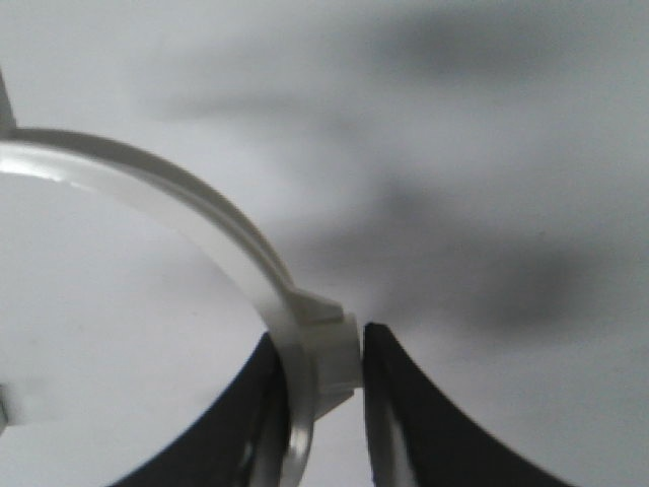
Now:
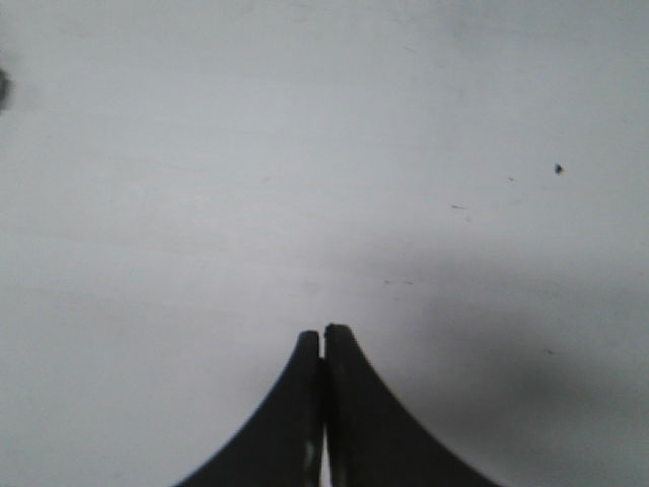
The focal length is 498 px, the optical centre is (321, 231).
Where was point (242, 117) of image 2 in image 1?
[491, 147]
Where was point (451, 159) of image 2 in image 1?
out of view
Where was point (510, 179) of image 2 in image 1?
out of view
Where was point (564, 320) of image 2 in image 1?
out of view
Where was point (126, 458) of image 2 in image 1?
out of view
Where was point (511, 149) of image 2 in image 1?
out of view
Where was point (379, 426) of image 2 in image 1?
on the gripper
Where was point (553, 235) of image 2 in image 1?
out of view
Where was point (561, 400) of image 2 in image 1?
out of view
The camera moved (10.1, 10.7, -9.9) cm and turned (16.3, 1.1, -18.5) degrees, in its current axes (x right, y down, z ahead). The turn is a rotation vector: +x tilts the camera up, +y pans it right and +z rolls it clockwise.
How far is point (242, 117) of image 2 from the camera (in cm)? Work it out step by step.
Same point in image 1: (491, 147)
Lens distortion: small
Corrected for the turn = (491, 147) rotated by (-16.3, -1.1, 18.5) degrees = (477, 344)
Parallax in x = 477 - 242 = 235 px
Pixels from centre = 477 - 321 = 156 px
Depth = (focal length × move right - pixels from centre × move ahead) / parallax = (498 × 10.1 - 156 × (-9.9)) / 235 = (5029.8 - (-1544.4)) / 235 = 6574.2 / 235 = 28.0 cm
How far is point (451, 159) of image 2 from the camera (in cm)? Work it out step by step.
Same point in image 1: out of view, so can't triangulate
Estimated depth ≈ 27.9 cm
